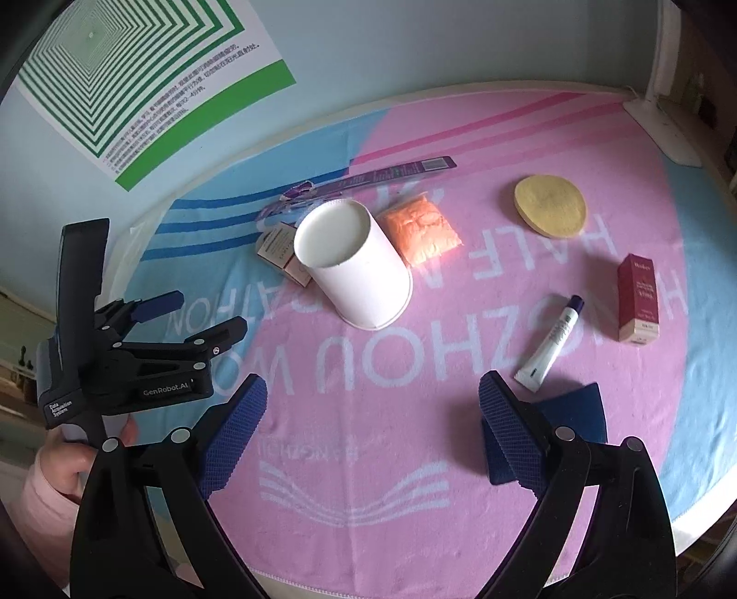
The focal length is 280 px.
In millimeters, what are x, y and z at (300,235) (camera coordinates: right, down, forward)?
(-46, -42, 175)

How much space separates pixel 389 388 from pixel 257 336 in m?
0.14

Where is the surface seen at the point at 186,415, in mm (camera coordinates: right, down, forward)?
(-216, 134, 258)

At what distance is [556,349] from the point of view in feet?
0.56

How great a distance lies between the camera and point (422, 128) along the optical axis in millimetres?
308

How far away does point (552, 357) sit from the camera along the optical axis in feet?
0.56

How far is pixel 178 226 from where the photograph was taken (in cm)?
40.9

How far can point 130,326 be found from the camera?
175mm

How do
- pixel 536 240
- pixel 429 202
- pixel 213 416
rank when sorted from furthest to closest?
pixel 429 202
pixel 536 240
pixel 213 416

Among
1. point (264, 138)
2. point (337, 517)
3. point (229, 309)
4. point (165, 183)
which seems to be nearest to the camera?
point (337, 517)

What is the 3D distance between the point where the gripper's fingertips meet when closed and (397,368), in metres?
0.09

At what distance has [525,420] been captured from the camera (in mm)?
75

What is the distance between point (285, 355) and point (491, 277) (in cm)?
19.2

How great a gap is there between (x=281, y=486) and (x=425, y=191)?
12.34 inches

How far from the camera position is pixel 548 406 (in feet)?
0.50

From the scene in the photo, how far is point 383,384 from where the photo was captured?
0.21 m

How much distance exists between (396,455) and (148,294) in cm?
45.7

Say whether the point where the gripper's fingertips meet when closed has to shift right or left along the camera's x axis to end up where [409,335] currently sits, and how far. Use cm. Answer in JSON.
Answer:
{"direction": "right", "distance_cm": 2.8}

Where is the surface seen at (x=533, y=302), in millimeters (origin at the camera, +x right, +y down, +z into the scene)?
(128, 2, 198)

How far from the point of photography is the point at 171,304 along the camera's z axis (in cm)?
22.1

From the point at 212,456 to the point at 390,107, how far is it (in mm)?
444

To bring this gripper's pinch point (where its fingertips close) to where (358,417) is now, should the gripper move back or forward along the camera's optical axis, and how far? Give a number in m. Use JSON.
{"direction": "forward", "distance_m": 0.079}

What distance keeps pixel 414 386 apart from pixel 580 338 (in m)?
0.14

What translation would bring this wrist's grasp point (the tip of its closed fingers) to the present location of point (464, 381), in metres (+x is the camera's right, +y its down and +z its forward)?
(0.067, 0.023, 0.065)

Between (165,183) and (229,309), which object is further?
(165,183)

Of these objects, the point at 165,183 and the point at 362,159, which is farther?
the point at 165,183

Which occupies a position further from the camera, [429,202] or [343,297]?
[429,202]
